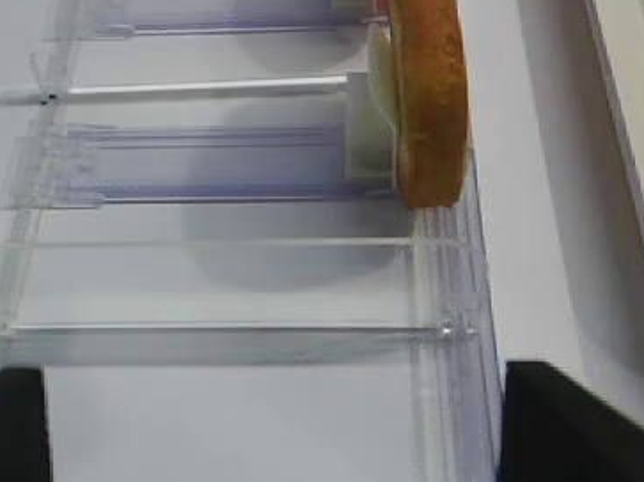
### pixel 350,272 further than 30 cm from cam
yes

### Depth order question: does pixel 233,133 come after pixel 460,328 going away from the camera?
yes

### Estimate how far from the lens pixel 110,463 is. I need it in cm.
33 cm

